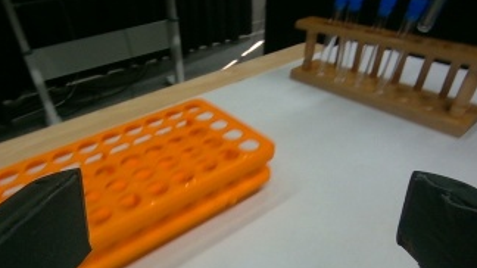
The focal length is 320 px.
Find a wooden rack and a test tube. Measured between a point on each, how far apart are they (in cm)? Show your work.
Wooden rack: at (446, 114), depth ≈ 36.6 cm
Test tube: at (418, 9), depth ≈ 34.5 cm
Offset across the image ≈ 11.9 cm
Depth offset = 36.6 − 34.5 = 2.1 cm
Straight-line distance = √(offset across the image² + depth offset²) = √(11.9² + 2.1²) = 12.1 cm
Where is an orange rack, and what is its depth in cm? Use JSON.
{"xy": [171, 165], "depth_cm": 26.2}
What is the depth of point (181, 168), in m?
0.26
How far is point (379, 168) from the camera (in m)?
0.32
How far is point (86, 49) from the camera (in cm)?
158.6
